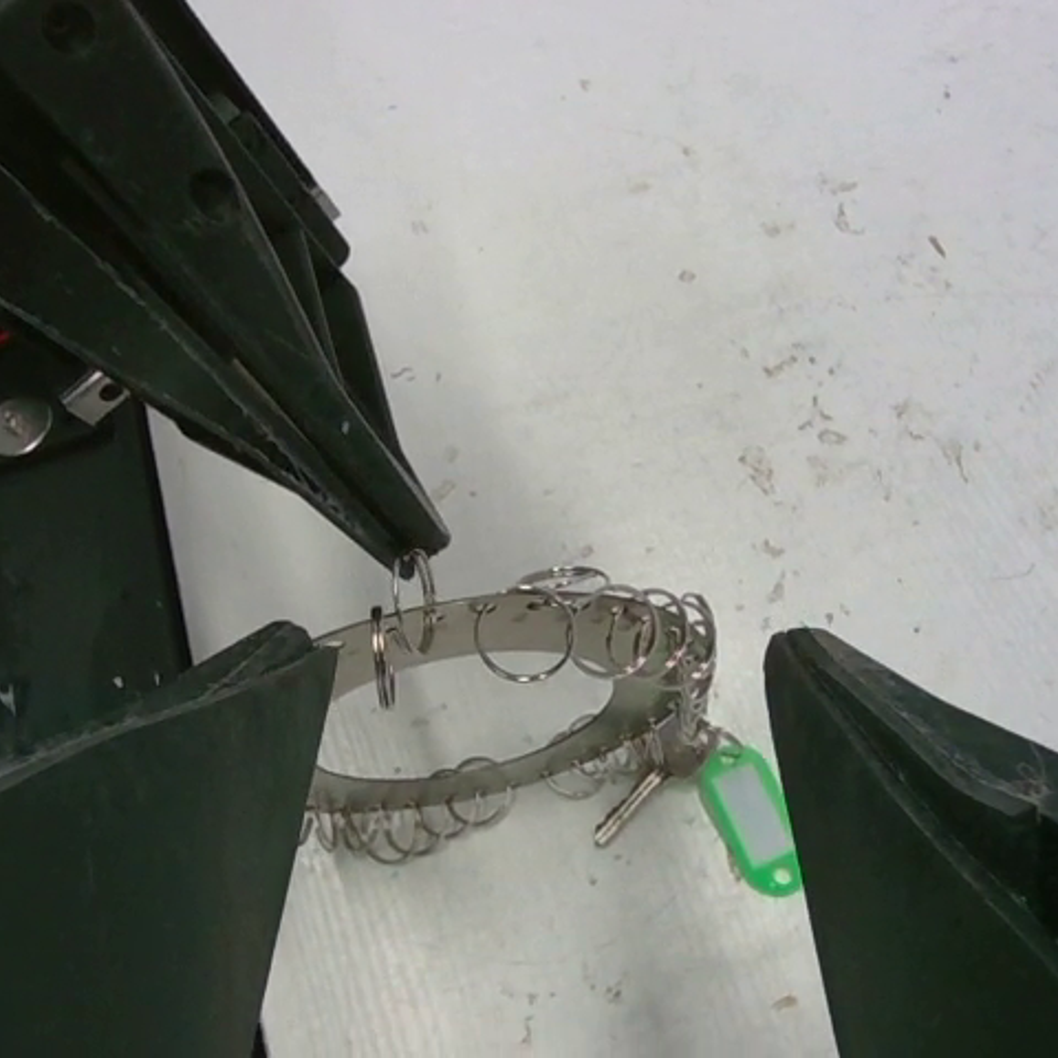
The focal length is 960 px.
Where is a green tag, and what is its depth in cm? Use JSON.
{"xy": [741, 792], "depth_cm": 31.5}
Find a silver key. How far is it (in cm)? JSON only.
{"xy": [682, 754], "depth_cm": 31.9}
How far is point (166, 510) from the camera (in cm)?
38.6
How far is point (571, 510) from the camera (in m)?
0.37
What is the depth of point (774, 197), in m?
0.44
